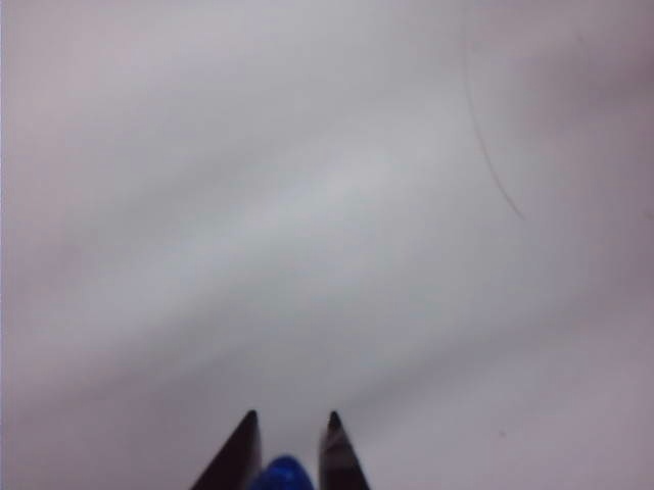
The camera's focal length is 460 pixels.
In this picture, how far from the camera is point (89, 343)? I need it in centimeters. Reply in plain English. Looks like 15.6 centimetres.
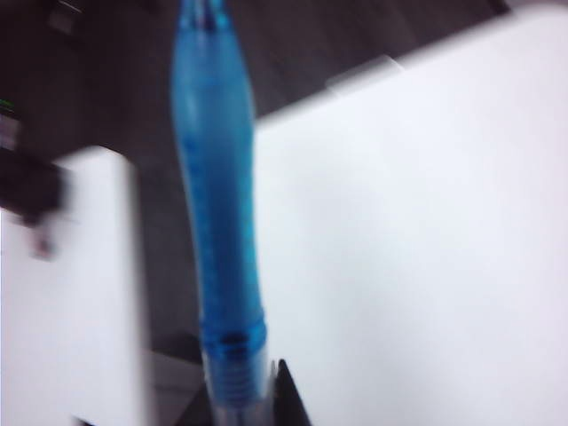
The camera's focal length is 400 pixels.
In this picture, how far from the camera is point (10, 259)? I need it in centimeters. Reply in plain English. Looks like 47.9 centimetres.
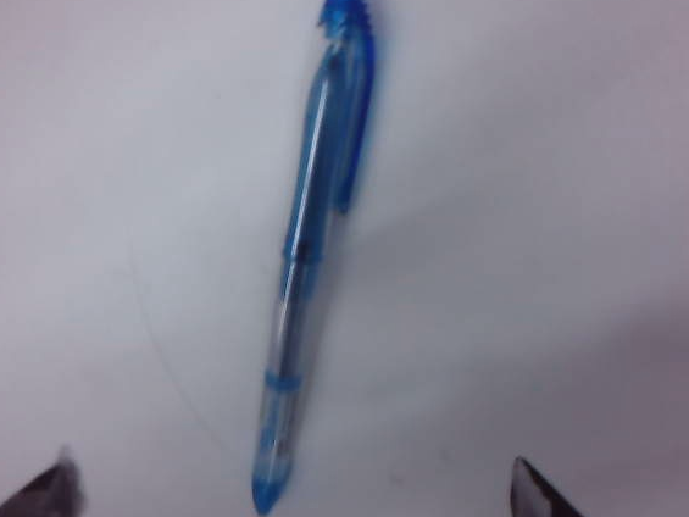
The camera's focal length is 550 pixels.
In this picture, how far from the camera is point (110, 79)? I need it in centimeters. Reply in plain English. Looks like 16.0 centimetres.
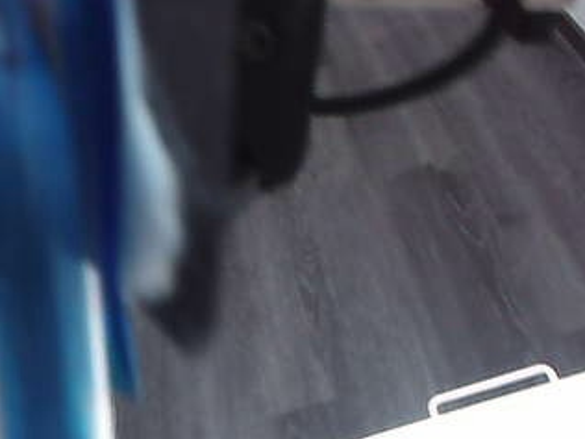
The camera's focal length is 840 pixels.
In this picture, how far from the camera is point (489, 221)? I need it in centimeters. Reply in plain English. Looks like 166.6 centimetres.
